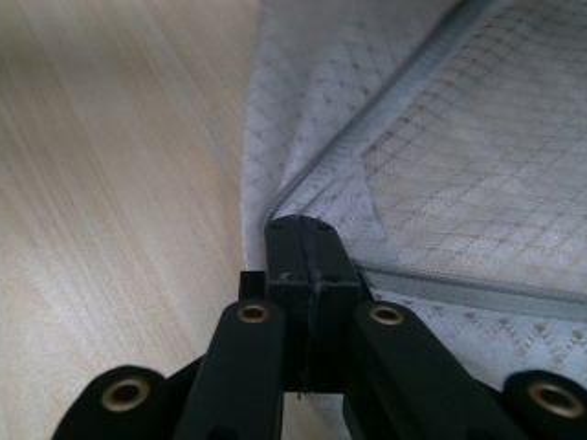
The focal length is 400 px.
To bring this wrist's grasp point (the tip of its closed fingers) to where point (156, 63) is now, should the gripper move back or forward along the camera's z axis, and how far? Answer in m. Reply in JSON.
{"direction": "forward", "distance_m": 0.027}

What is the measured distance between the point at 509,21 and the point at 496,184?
0.287ft

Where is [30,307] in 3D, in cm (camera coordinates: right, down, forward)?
(-7.4, 2.4, 10.5)

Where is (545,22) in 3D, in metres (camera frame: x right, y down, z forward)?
(0.095, -0.075, 0.161)

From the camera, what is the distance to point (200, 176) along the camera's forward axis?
4.88 inches

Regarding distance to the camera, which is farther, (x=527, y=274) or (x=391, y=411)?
(x=527, y=274)

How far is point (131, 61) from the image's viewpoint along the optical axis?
5.49 inches

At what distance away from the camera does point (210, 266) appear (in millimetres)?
113

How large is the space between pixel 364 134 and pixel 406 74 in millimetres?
29

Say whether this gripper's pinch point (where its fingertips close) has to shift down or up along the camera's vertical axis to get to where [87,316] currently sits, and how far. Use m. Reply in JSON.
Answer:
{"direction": "down", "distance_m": 0.020}

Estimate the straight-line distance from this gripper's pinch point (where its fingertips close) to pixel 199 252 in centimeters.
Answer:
2.6

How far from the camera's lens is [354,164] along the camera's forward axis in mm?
110

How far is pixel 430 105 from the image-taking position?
123mm

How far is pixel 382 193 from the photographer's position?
0.348 feet

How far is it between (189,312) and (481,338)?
2.85 inches

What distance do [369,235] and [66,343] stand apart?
8.5 cm

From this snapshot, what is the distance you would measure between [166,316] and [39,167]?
0.065 metres

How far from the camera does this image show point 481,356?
0.093 metres

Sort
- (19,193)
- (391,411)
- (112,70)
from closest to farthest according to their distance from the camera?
1. (391,411)
2. (19,193)
3. (112,70)

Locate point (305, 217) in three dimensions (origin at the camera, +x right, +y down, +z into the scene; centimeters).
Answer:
(0.3, -0.1, 9.6)

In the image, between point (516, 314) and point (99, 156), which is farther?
point (99, 156)

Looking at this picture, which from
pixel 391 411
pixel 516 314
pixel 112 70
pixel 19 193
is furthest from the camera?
pixel 112 70

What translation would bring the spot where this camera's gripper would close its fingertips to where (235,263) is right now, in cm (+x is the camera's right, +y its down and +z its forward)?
(-1.5, 0.6, 0.1)

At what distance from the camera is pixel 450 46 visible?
0.143 meters

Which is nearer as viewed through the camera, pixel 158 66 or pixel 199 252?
pixel 199 252

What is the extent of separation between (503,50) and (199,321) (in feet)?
0.470

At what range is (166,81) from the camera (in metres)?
0.137
